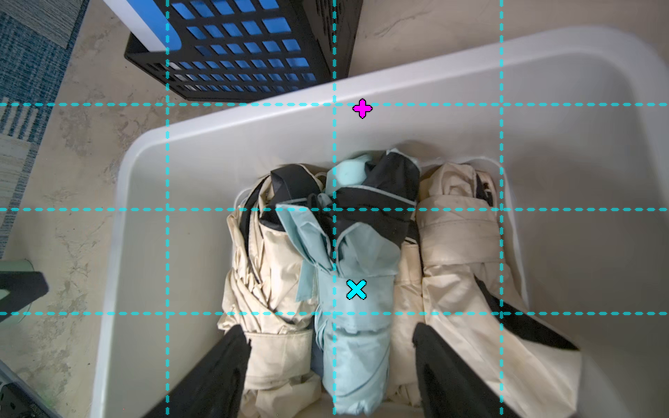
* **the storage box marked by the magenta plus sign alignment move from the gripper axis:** right by 1.7 centimeters, up by 7.5 centimeters
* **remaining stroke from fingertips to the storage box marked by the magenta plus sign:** 8.6 centimeters
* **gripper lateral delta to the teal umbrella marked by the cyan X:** right by 1.6 centimeters
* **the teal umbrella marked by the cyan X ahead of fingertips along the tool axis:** 5.0 centimeters
